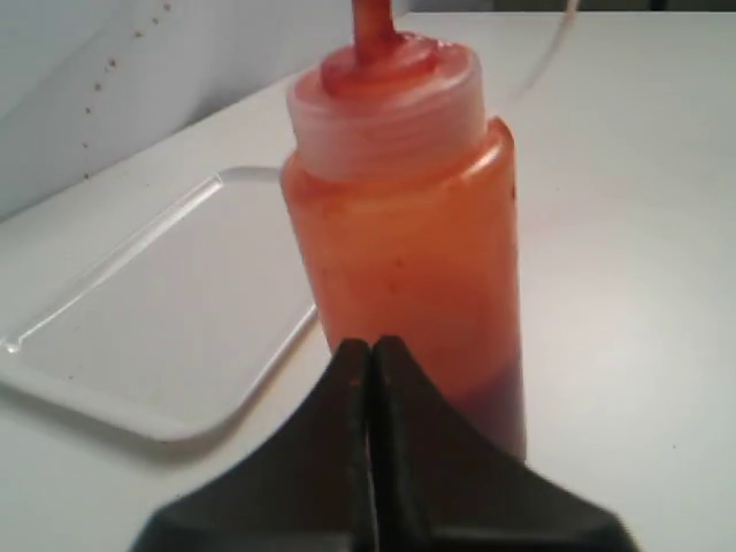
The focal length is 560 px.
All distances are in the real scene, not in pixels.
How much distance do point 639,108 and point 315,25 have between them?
448 millimetres

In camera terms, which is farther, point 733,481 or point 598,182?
point 598,182

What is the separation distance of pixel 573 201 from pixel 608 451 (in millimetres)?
199

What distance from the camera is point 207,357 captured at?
0.321m

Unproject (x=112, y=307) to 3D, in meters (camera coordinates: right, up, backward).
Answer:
(-0.168, -0.037, -0.376)

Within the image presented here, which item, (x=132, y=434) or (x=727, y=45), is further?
(x=727, y=45)

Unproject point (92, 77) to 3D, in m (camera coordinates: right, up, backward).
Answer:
(-0.266, 0.169, -0.557)

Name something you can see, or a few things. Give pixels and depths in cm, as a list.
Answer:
- bottle [403, 230]: 14.4 cm
- tray [139, 312]: 36.7 cm

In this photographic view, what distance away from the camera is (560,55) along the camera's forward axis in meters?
0.628

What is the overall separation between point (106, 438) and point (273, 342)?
0.311ft

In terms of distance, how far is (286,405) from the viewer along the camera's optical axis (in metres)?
0.283

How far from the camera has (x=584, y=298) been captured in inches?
12.33

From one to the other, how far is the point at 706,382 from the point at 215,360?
24.5 cm

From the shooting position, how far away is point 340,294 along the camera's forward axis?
161mm

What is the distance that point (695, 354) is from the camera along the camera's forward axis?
0.270m

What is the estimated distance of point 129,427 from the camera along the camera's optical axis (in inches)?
11.26

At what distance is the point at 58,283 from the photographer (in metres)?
0.414

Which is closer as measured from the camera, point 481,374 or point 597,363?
point 481,374
